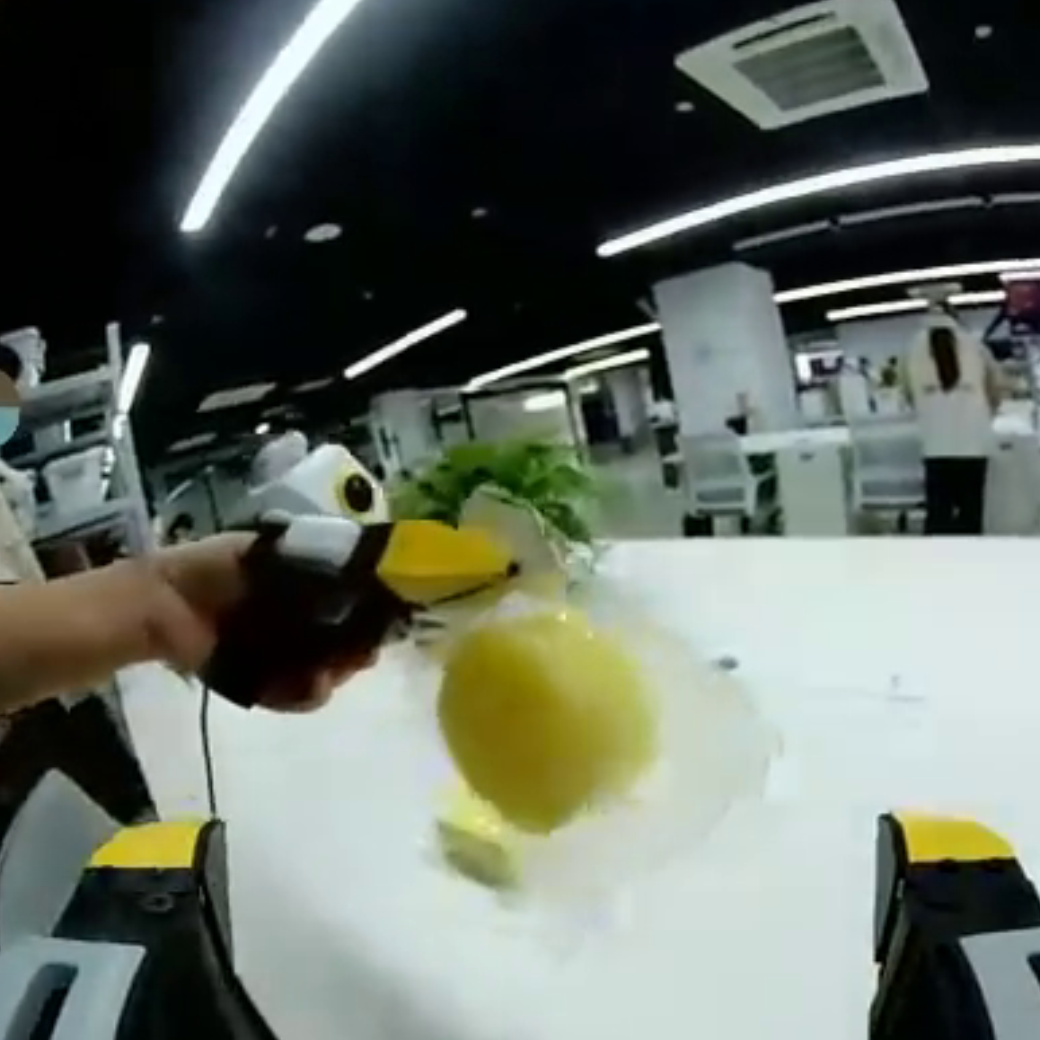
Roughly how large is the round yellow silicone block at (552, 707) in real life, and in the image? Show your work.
Actual size ≈ 6.7 cm
Edges: (456, 759), (637, 663)
Size in pixels = √((637 − 456)² + (759 − 663)²) = 205 px
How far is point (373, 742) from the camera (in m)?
0.66
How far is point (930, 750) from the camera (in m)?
0.40
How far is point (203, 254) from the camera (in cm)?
268.2
